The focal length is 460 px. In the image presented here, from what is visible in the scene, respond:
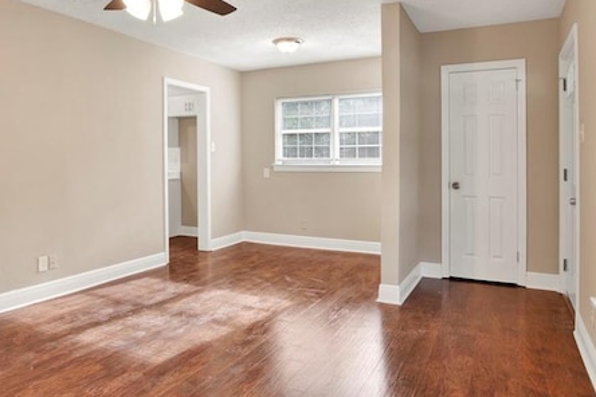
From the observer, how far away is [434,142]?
5.09 meters

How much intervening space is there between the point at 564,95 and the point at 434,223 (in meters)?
1.71

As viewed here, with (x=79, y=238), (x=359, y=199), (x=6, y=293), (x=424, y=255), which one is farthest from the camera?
(x=359, y=199)

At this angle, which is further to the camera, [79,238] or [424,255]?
[424,255]

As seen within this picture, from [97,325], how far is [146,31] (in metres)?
3.02

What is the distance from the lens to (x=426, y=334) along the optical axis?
3.52m

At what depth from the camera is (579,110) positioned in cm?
325

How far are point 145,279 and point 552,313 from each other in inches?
148

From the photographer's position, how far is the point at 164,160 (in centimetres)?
542

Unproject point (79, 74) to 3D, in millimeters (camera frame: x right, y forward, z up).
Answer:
(-2138, 4265, 1215)

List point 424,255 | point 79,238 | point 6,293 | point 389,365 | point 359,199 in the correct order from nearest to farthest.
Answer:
point 389,365
point 6,293
point 79,238
point 424,255
point 359,199

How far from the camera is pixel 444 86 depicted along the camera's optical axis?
16.4ft

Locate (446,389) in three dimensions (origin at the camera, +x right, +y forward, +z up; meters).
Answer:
(0.81, 2.71, -1.05)

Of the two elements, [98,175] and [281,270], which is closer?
[98,175]

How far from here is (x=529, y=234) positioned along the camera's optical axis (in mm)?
4853

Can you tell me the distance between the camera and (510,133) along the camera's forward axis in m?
4.84

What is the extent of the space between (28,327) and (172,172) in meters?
4.33

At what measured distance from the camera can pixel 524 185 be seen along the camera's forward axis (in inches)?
190

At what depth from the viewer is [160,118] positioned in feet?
17.5

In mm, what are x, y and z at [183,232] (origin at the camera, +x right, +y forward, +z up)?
(-1950, 7681, -573)

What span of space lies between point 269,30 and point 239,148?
8.49 ft

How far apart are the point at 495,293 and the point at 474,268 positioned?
451 mm

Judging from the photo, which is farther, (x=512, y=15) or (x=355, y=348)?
(x=512, y=15)
